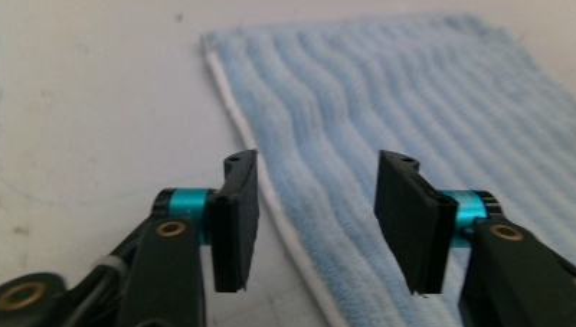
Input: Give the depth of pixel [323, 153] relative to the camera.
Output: Around 0.156 m.
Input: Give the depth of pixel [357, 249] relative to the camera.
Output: Around 0.130 m.
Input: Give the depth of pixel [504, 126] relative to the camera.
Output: Around 0.202 m.
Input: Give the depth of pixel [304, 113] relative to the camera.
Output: Around 0.169 m.
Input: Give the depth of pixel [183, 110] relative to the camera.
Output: Around 0.152 m.
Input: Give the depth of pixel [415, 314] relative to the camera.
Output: Around 0.119 m.
